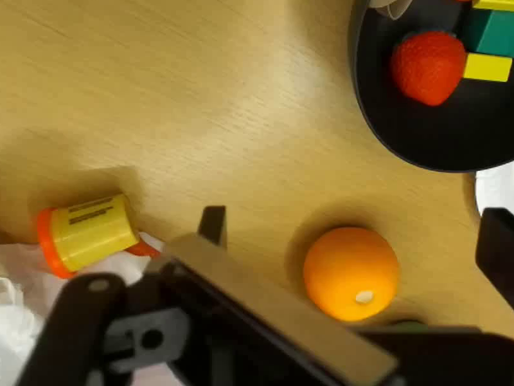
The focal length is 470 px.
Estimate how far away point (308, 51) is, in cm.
32.0
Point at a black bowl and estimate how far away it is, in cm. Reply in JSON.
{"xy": [498, 119], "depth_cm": 33.5}
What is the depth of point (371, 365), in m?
0.073
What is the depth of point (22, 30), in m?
0.292
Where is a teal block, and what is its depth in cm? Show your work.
Pixel: (496, 29)
Edge pixels: (499, 10), (499, 55)
Apparent size = 55 - 10 = 45 px
Real size ≈ 3.0 cm
Depth = focal length × real size / apparent size = 470 × 3.0 / 45 = 31.3 cm
